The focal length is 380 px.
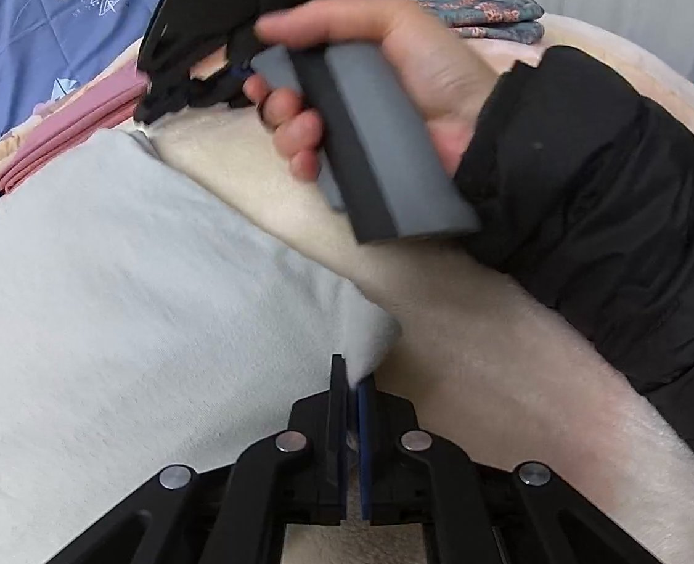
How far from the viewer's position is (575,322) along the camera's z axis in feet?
0.364

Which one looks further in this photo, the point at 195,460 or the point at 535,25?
the point at 535,25

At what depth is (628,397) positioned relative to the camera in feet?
0.322

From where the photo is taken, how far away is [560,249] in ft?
0.337

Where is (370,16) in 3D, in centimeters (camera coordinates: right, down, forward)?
(0.7, -9.1, 10.7)

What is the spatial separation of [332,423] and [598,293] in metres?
0.088

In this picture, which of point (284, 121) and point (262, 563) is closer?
point (262, 563)

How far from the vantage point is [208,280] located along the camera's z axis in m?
0.132

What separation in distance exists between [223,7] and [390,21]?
6.9 cm

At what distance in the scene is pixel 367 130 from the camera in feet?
0.378

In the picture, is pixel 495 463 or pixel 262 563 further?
pixel 495 463

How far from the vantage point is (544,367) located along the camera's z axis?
108mm

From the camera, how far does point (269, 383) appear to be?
0.110 metres

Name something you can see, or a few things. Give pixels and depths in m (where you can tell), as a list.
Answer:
- purple patterned sheet (21, 31)
- folded floral cloth (483, 14): 0.230 m
- pale grey garment (101, 301): 0.133 m
- cream blanket (514, 363): 0.109 m

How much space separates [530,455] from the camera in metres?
0.094

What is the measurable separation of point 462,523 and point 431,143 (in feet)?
0.331

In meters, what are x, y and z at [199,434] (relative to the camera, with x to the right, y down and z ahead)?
(-0.045, 0.046, 0.102)

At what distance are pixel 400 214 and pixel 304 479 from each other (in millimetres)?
78
